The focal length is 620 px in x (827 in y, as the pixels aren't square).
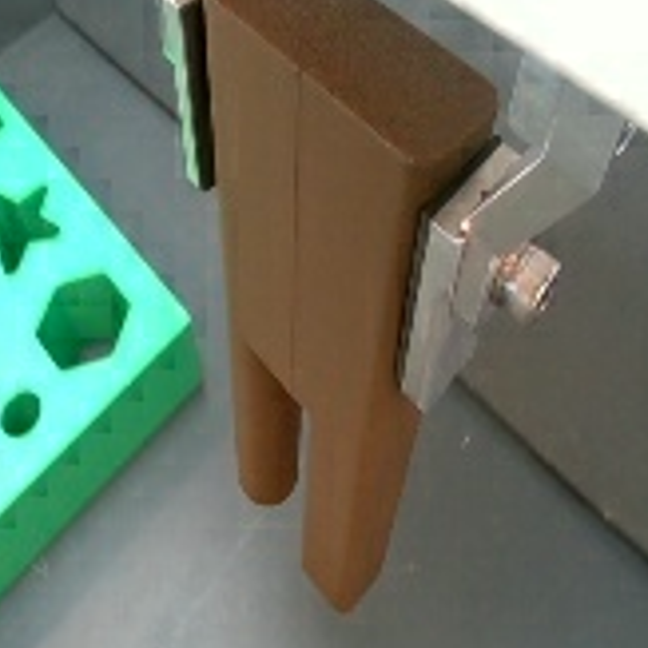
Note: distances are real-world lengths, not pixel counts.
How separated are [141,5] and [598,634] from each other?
45.7 centimetres

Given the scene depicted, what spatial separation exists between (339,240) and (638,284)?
26.2cm

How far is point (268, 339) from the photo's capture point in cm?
16.4

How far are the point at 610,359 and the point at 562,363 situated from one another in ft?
0.08

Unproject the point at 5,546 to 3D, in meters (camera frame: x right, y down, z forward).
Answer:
(-0.164, 0.086, 0.306)

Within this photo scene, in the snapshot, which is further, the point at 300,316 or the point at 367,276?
the point at 300,316

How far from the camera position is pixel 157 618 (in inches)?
12.61

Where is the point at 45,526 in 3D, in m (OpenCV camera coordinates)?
(-0.152, 0.083, 0.326)

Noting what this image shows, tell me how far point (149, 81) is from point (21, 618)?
318 millimetres

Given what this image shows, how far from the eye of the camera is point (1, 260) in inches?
15.14

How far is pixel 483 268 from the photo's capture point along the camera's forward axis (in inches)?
4.25

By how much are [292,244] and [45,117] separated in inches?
16.78

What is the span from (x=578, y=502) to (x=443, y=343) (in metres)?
0.28

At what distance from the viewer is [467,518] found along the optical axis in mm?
350

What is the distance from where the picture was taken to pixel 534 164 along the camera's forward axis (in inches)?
3.90

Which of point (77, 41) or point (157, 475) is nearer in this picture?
point (157, 475)

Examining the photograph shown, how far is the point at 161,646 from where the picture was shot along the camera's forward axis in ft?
1.03

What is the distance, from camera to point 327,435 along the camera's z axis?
0.529 ft

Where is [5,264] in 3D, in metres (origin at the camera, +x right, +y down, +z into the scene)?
(-0.206, -0.029, 0.392)

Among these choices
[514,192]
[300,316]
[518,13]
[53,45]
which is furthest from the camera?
[53,45]

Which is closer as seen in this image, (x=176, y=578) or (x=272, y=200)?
(x=272, y=200)

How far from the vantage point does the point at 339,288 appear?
13.1 centimetres

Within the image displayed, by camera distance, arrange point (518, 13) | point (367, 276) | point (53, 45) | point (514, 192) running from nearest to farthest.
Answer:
point (518, 13) → point (514, 192) → point (367, 276) → point (53, 45)
